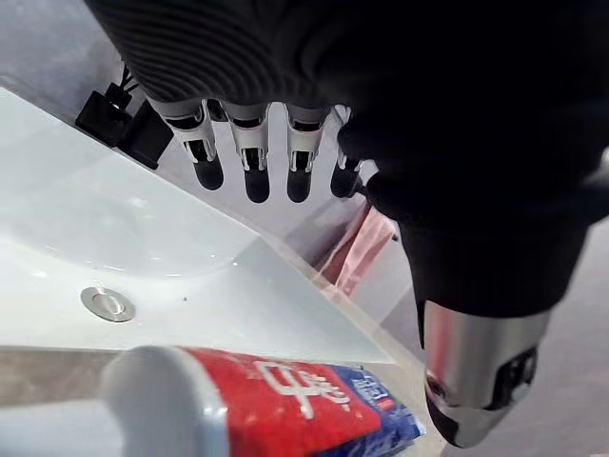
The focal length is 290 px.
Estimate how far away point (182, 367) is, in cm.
7.4
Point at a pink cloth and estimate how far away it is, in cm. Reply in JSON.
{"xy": [343, 267], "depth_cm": 81.3}
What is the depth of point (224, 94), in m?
0.09
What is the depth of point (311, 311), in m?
0.41
